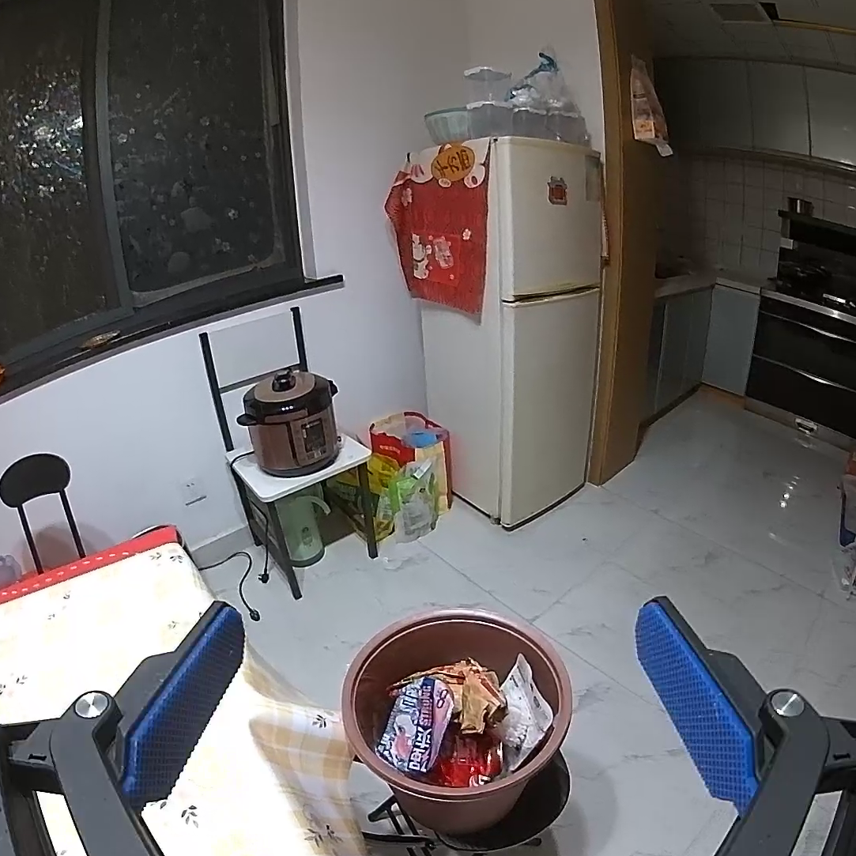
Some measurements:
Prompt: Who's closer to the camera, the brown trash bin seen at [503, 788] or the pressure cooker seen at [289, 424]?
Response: The brown trash bin.

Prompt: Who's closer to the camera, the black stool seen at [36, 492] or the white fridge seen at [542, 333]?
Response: The black stool.

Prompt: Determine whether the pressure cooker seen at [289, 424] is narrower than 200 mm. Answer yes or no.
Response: No.

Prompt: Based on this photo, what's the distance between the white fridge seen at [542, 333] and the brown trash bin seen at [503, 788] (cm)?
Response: 134.3 cm.

